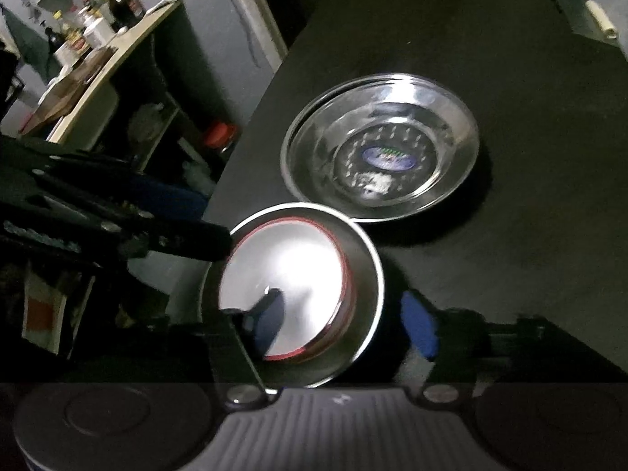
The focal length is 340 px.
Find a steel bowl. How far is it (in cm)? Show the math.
Pixel: (383, 146)
Endpoints: (281, 164), (478, 132)
Apparent span = √((478 - 281)² + (164 - 132)²) = 200 px
Physical span ≈ 16.8 cm
Distance = focal length · physical span / apparent span = 340 · 16.8 / 200 = 28.6 cm
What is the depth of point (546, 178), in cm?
25.5
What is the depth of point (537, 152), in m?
0.270
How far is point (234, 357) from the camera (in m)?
0.070
